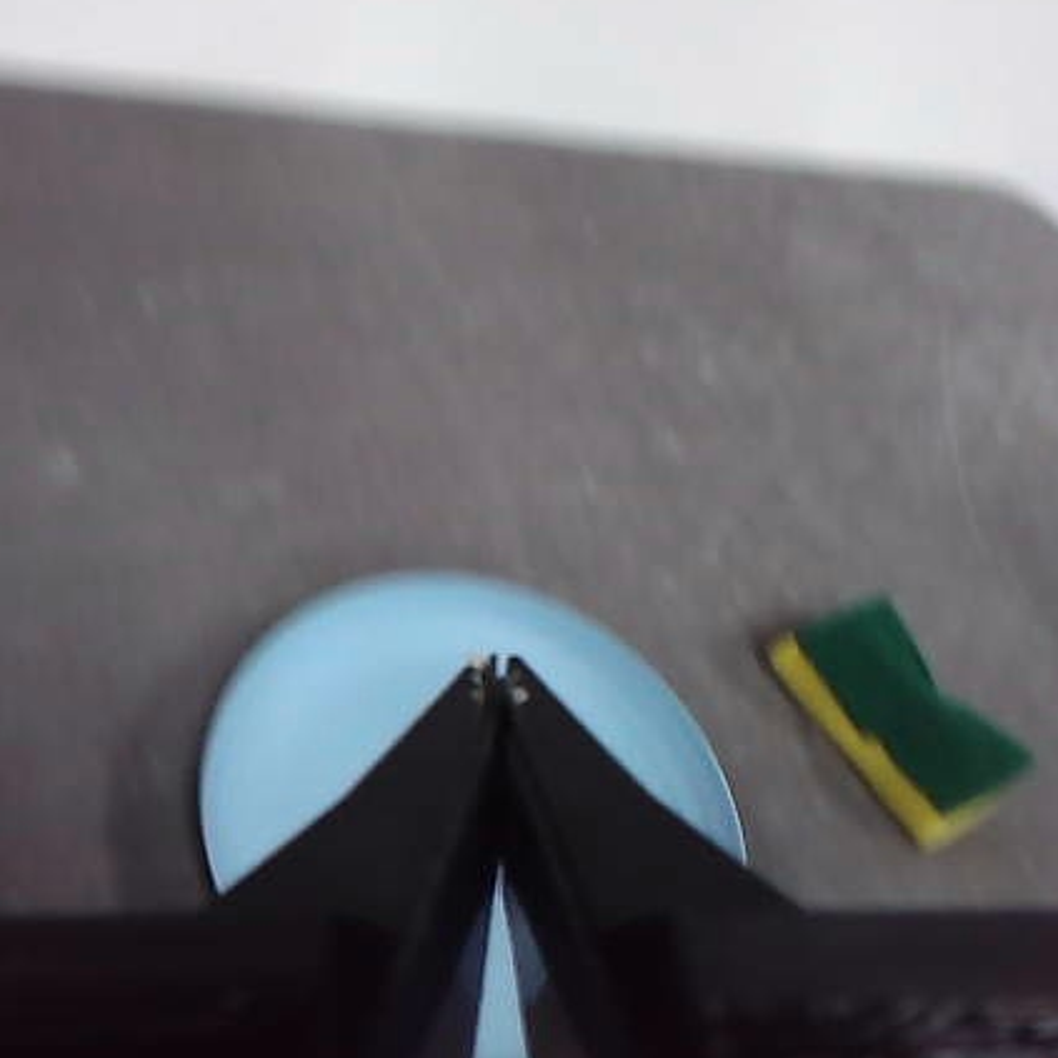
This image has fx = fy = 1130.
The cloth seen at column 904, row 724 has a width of 5.2 cm.
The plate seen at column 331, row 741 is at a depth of 43.6 cm.
